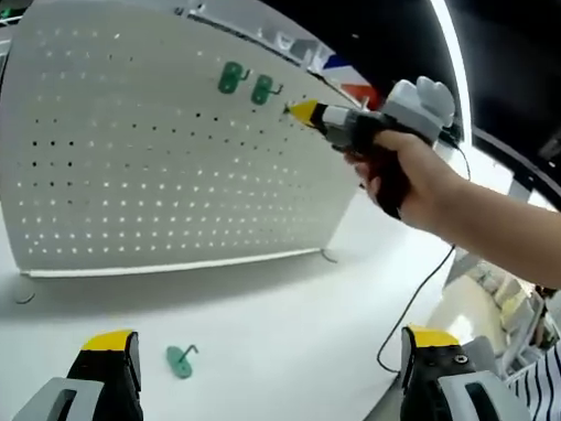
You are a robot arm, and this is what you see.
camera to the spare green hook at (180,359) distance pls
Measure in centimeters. It's about 22.2 cm away.
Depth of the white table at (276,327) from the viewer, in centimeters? I'd estimate 34.2 cm.
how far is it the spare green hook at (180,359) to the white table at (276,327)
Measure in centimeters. Estimated: 16.6 cm.
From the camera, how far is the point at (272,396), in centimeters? Looks like 22.8 cm.
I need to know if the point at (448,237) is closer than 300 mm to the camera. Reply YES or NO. YES
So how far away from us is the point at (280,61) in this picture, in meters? I'd estimate 0.288 m.
